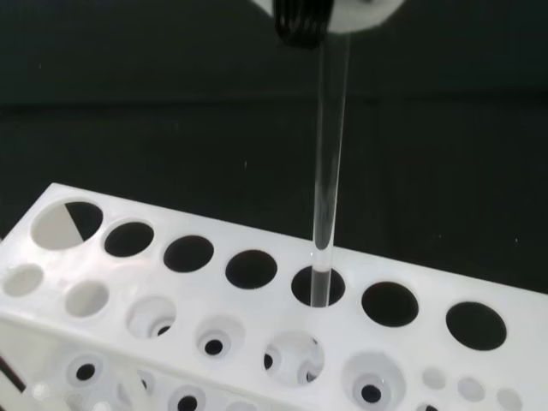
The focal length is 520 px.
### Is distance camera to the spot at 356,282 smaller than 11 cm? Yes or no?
No

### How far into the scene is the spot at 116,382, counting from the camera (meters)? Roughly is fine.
Roughly 0.27 m

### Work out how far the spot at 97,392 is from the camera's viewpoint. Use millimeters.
Roughly 267 mm

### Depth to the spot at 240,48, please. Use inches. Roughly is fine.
Roughly 19 in

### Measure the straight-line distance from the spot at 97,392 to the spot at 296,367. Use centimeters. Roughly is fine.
Roughly 10 cm

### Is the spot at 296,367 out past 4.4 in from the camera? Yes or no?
Yes

